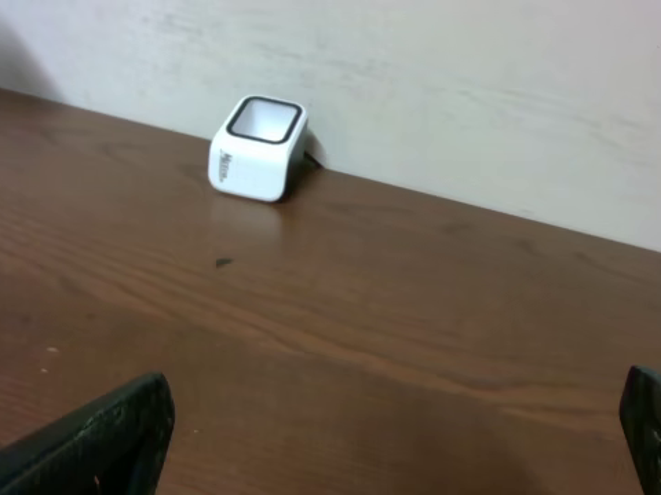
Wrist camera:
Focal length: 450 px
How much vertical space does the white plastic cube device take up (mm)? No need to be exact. 84
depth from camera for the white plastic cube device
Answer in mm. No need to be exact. 481
